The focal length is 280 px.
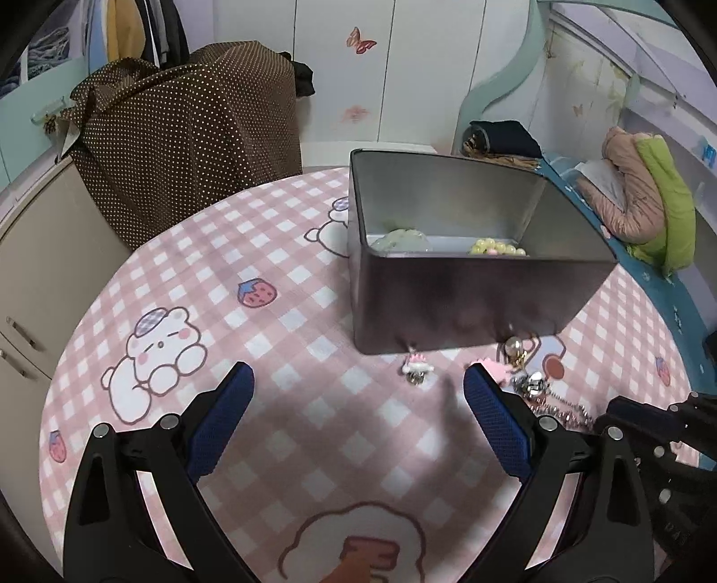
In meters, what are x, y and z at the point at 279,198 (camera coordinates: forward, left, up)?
(0.228, 0.070, 0.079)

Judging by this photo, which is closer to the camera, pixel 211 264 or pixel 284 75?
pixel 211 264

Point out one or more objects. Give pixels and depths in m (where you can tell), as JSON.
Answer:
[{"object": "dark metal tin", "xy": [471, 305], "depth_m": 0.112}, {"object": "pink charm", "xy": [497, 370]}, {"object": "pink checked tablecloth", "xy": [291, 314], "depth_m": 0.151}, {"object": "small white charm", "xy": [416, 365], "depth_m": 0.128}, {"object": "cabinet", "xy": [35, 250]}]

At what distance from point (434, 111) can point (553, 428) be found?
4.377ft

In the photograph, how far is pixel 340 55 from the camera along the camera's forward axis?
0.834m

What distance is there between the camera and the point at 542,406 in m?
0.116

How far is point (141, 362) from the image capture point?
12.0 centimetres

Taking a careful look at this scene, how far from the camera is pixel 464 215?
0.185m

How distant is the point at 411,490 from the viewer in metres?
0.093

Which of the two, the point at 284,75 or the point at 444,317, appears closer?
the point at 444,317

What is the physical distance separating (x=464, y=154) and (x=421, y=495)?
1305 mm

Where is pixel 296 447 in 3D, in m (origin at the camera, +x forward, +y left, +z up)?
(0.104, 0.028, -0.070)

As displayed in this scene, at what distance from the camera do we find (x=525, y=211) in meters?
0.179

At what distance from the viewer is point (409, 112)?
1052 millimetres

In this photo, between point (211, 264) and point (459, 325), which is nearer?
point (459, 325)

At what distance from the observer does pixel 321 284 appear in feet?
0.545

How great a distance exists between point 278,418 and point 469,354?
0.103m

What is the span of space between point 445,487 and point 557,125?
1.698 metres
